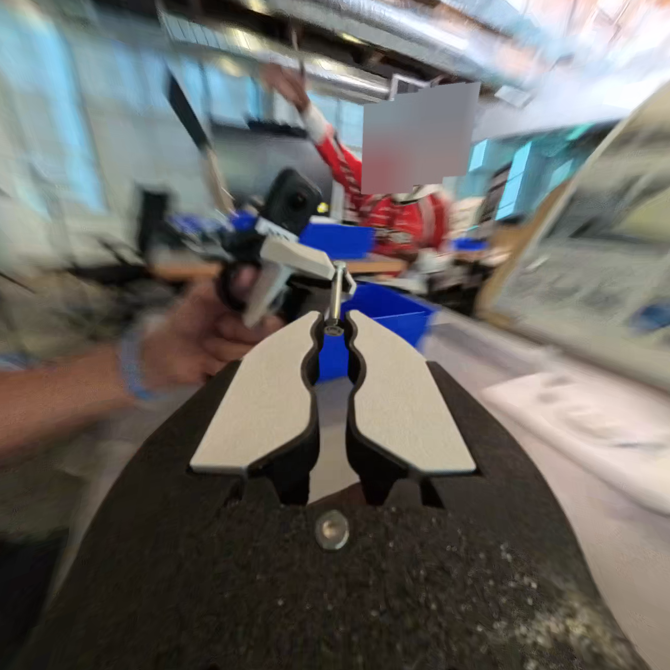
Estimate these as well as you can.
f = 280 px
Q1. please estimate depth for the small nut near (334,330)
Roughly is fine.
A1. I'd estimate 5 inches.

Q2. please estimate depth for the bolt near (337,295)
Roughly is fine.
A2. I'd estimate 6 inches.

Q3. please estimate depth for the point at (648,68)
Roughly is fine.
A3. I'd estimate 130 inches.

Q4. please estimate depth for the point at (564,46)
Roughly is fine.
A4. I'd estimate 124 inches.

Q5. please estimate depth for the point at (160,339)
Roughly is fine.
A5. I'd estimate 10 inches.

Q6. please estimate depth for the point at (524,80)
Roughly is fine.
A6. I'd estimate 152 inches.

